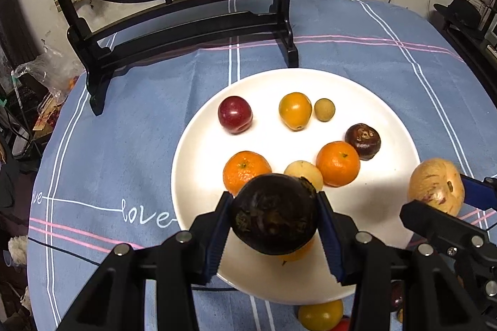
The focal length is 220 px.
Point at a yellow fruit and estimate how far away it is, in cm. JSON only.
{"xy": [299, 169], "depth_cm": 18.4}
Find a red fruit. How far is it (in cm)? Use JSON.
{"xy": [234, 111], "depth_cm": 21.9}
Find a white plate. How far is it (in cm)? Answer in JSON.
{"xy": [375, 197], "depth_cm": 20.2}
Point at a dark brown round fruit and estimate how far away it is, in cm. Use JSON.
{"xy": [361, 137], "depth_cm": 21.5}
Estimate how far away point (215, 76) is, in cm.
30.1
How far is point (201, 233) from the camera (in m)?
0.08
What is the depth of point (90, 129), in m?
0.25
